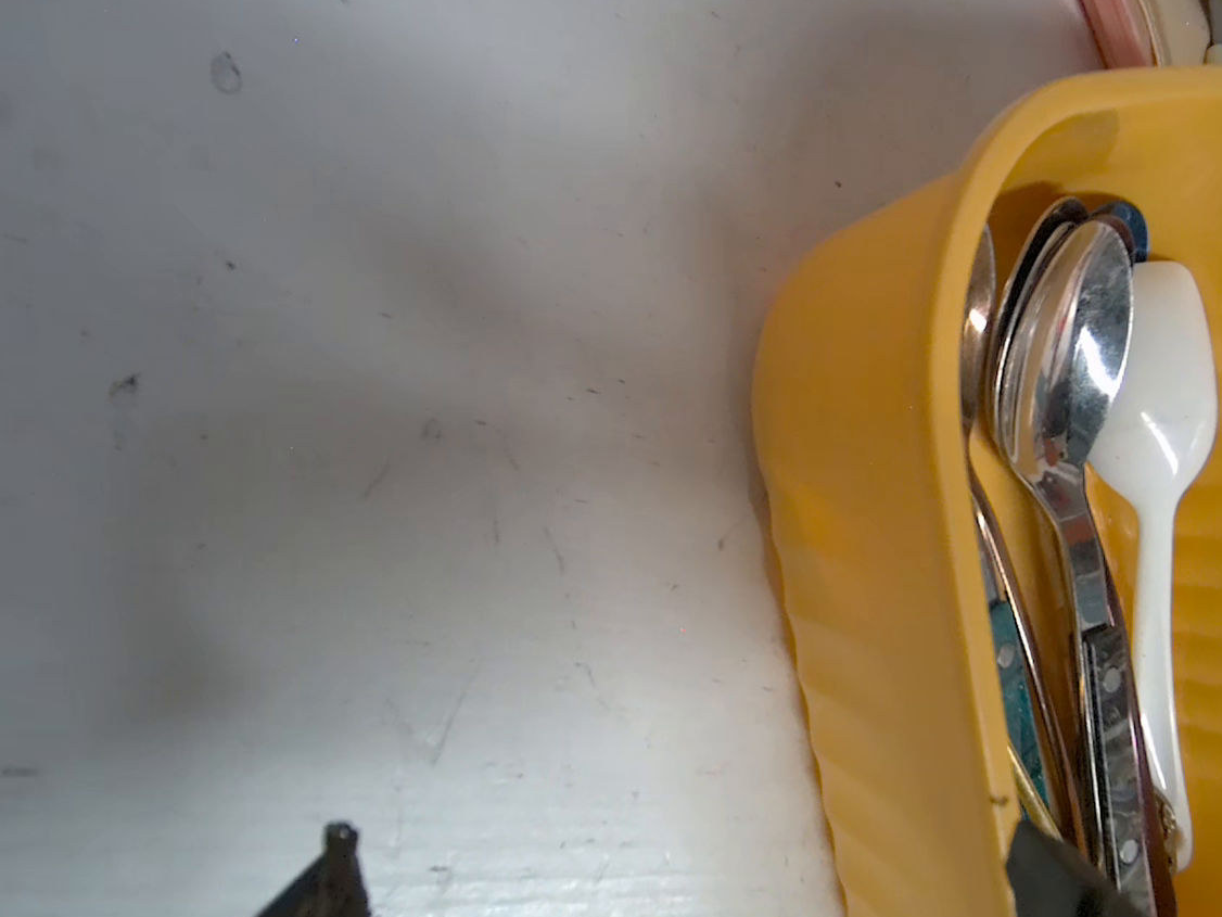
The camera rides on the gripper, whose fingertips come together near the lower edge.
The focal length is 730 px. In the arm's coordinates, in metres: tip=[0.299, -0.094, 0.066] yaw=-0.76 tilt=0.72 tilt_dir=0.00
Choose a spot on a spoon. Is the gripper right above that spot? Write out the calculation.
Spoon: at (1154, 443)
Spot straight below the gripper: (535, 738)
Error right in the image ≈ 0.170 m
Error up in the image ≈ 0.055 m
Image right, in the arm's axes = (cos(yaw), sin(yaw)) = (cos(-0.76), sin(-0.76)) = (0.725, -0.689)
Image up, in the arm's axes = (-sin(yaw), cos(yaw)) = (0.689, 0.725)
Move = error right · image right + error up · image up = 0.170 · (0.725, -0.689) + 0.055 · (0.689, 0.725) = (0.161, -0.077) m
Goal = tip + move = (0.299, -0.094) + (0.161, -0.077) = (0.460, -0.171) m
Length of the move = √(0.161² + (-0.077)²) = 0.178 m
Lined up (within 0.02 m)? 0.178 ≥ 0.02, so no
